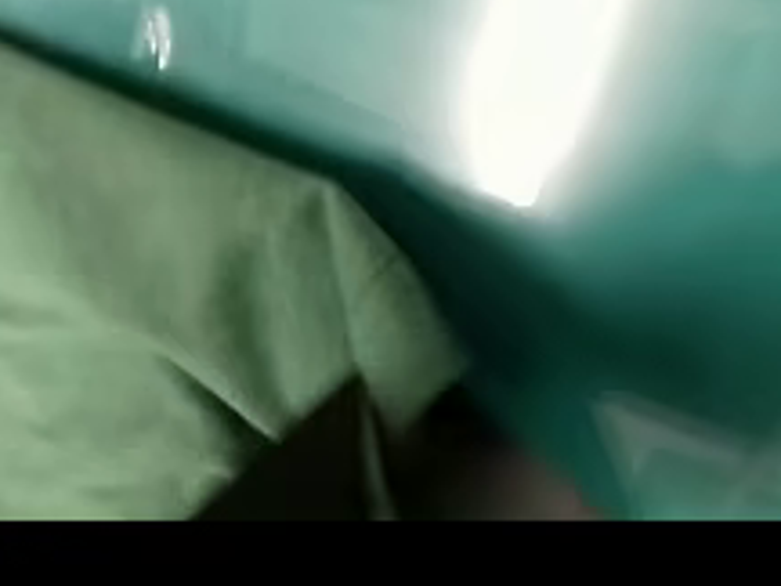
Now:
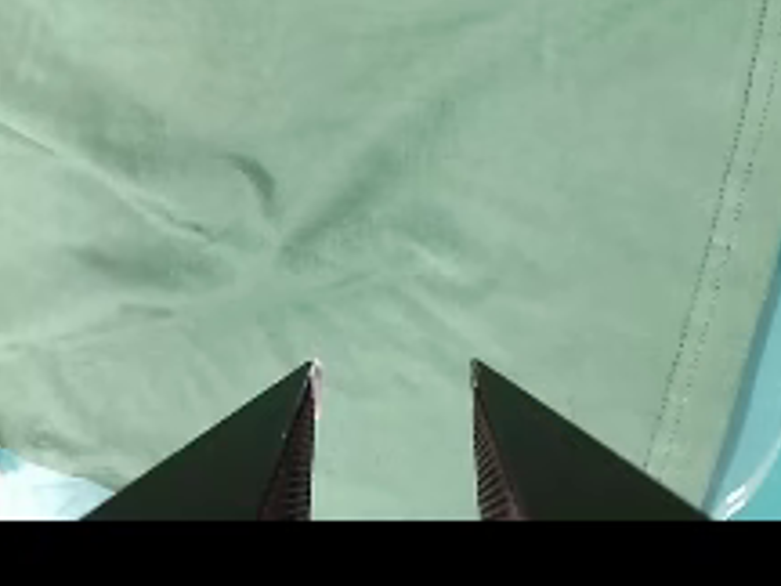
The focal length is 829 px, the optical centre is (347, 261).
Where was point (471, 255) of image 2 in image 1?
out of view
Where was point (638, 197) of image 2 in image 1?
out of view
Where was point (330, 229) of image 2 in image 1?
out of view
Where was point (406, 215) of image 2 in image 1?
out of view
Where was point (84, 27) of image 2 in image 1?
out of view
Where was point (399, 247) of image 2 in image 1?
out of view
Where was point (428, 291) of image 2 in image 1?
out of view
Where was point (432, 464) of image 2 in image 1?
out of view
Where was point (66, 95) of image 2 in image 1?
out of view
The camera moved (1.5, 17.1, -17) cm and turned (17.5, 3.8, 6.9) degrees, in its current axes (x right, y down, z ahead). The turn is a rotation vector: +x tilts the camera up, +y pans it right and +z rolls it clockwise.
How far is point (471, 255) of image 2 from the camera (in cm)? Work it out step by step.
Match in image 1: out of view, so can't triangulate
Estimated depth ≈ 30.0 cm
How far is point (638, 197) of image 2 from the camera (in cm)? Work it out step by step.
Match in image 1: out of view, so can't triangulate
Estimated depth ≈ 27.3 cm
